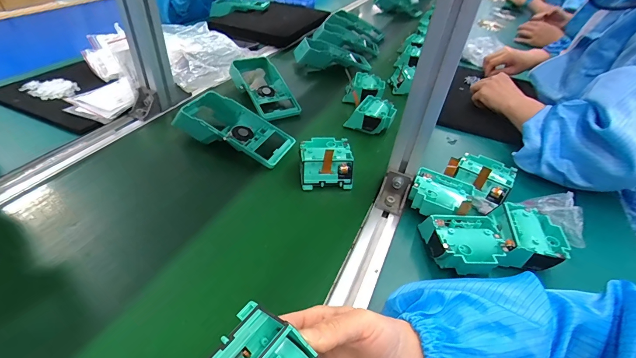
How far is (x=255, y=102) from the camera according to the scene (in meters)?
0.607

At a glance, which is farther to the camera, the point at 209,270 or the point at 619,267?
the point at 619,267

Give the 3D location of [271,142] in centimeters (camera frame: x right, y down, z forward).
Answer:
(-7.7, -6.1, 53.2)

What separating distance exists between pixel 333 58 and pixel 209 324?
649mm

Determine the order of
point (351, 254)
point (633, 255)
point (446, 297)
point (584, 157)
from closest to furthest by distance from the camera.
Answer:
point (446, 297) → point (351, 254) → point (584, 157) → point (633, 255)

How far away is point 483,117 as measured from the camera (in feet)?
2.068

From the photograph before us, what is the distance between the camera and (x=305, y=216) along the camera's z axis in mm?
465

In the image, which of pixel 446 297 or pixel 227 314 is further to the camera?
pixel 227 314

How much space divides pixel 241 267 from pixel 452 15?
409 millimetres

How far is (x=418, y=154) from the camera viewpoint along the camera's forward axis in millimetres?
430

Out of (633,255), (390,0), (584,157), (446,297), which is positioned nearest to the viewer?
(446,297)

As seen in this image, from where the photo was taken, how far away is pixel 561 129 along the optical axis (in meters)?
0.458

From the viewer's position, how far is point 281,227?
47.3 centimetres

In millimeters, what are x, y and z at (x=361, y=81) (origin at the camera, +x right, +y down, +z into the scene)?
(92, -208, 682)

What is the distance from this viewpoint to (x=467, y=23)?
30.8 centimetres

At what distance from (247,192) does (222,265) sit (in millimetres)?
111

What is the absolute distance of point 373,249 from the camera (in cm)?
38.1

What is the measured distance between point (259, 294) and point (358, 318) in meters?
0.283

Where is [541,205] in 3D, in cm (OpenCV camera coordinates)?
(28.9, 3.4, 41.4)

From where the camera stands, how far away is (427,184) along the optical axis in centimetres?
41.7

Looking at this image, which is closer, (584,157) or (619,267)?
(584,157)

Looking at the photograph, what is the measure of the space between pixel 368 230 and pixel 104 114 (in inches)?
18.35
